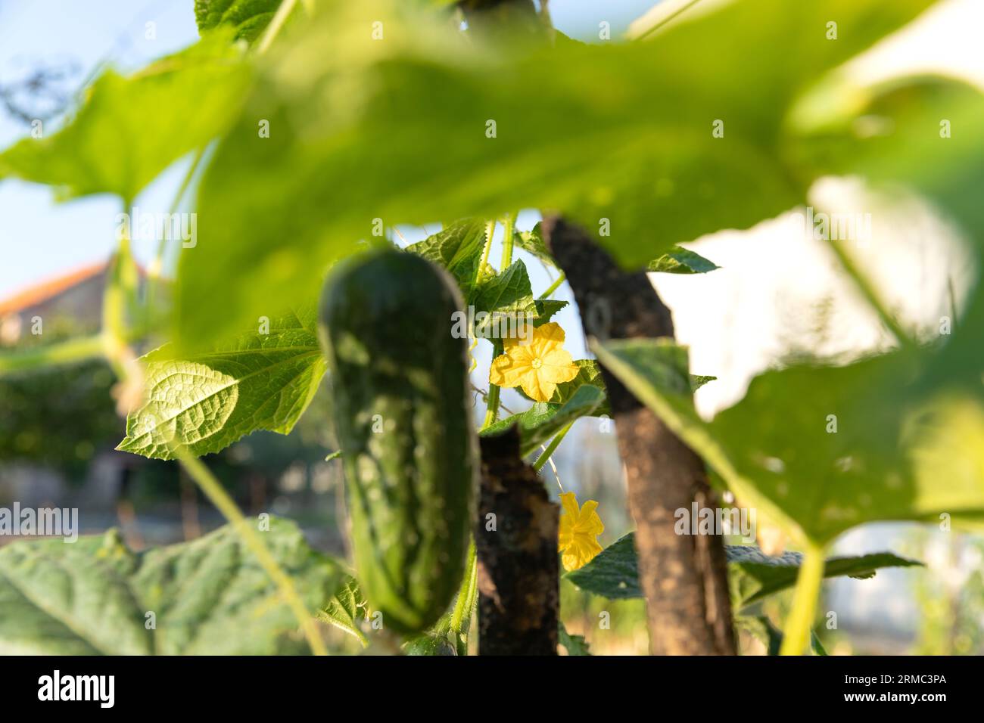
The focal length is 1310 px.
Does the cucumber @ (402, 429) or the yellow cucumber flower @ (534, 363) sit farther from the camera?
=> The yellow cucumber flower sits farther back.
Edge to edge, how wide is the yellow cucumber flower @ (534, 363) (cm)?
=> I'd estimate 4.0 cm.
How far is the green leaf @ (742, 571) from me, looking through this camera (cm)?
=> About 46.6 cm from the camera.
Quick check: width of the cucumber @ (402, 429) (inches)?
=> It's about 1.5 in across.
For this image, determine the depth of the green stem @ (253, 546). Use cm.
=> 38.5 cm or so.
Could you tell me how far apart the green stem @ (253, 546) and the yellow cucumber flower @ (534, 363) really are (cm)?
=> Best guess: 25.7 cm.
